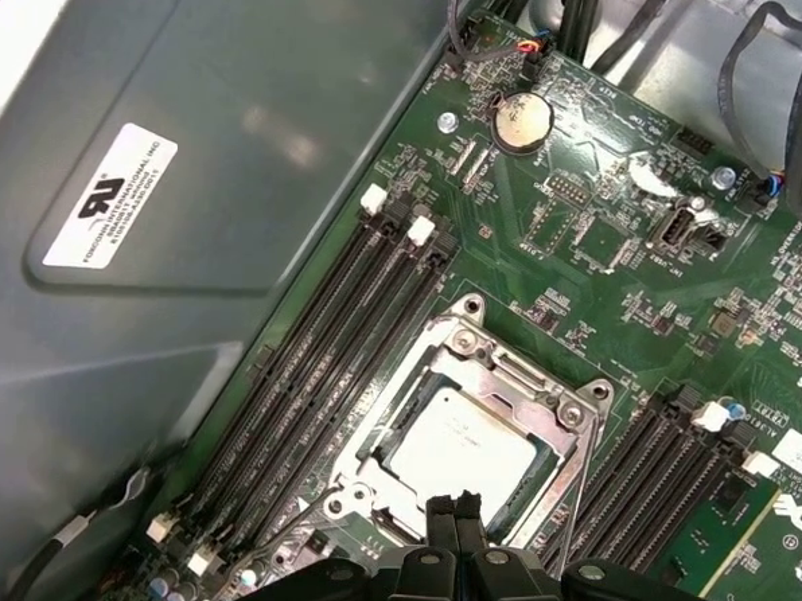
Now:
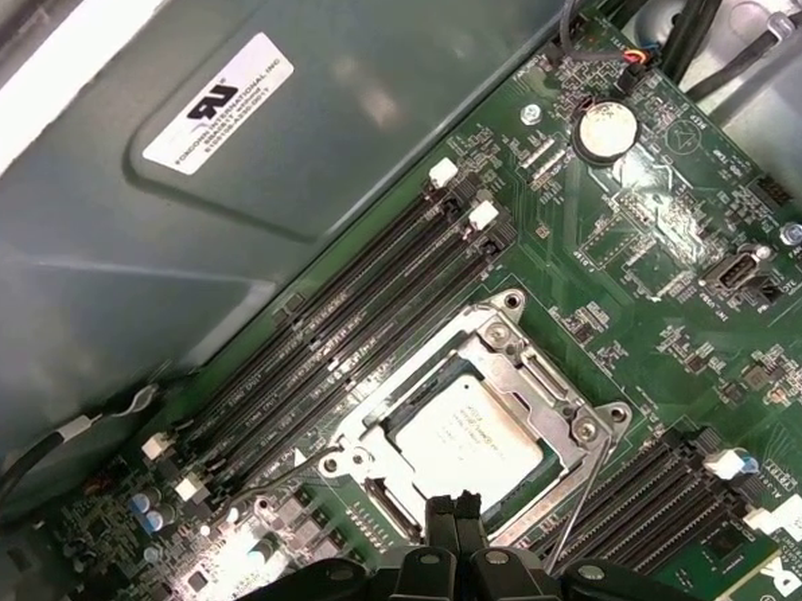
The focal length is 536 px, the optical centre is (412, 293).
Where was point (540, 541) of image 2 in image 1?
[555, 533]
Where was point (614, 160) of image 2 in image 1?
[536, 148]
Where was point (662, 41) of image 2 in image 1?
[557, 23]
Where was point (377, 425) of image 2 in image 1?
[370, 457]
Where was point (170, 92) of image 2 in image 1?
[49, 201]
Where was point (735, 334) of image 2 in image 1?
[694, 287]
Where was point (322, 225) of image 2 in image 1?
[271, 276]
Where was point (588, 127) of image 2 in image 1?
[504, 121]
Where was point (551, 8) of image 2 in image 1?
[439, 20]
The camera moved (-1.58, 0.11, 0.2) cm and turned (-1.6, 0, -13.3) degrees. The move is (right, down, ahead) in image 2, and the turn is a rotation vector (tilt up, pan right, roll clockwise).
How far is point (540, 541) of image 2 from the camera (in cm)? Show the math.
Match in image 1: (555, 533)
Lens distortion: small
Without the rotation = (555, 533) rotated by (1.6, 0, 13.3) degrees = (497, 541)
Disparity in x = 497 − 540 = -43 px
Pixels from centre = 497 − 412 = 85 px
Depth = (focal length × move right − pixels from centre × move ahead) ÷ disparity = (536 × (-1.58) − 85 × 0.2) ÷ (-43) = (-846.88 − 17) ÷ (-43) = -863.88 ÷ (-43) = 20.1 cm
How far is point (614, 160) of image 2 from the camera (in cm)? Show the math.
Match in image 1: (536, 148)
Lens distortion: small
Without the rotation = (536, 148) rotated by (1.6, 0, 13.3) degrees = (569, 165)
Disparity in x = 569 − 614 = -45 px
Pixels from centre = 569 − 412 = 157 px
Depth = (focal length × move right − pixels from centre × move ahead) ÷ disparity = (536 × (-1.58) − 157 × 0.2) ÷ (-45) = (-846.88 − 31.4) ÷ (-45) = -878.28 ÷ (-45) = 19.5 cm
